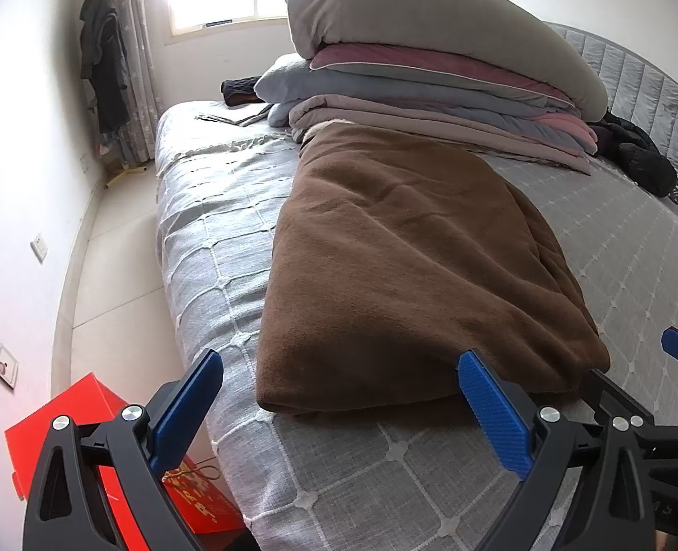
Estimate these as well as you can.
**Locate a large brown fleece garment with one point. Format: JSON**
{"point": [412, 263]}

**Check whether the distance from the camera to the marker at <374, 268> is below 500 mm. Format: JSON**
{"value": null}

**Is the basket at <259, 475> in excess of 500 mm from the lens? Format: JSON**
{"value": null}

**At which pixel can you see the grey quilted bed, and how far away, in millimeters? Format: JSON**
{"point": [369, 477], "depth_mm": 190}

